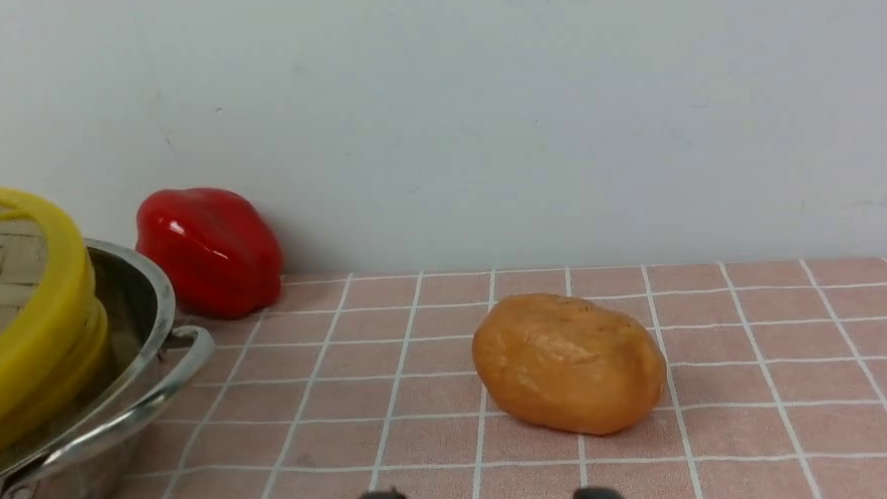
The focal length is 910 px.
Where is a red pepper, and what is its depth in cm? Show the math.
Pixel: (207, 248)
Opposite edges: (166, 190), (259, 309)
Size in the image = sqrt((259 - 166)**2 + (309 - 190)**2) = 151 px
True size ~ 8.6 cm
Distance = focal length * true size / size in the image = 910 * 8.6 / 151 = 51.8 cm
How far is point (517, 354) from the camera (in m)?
0.394
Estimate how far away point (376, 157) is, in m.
0.543
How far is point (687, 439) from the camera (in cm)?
40.0
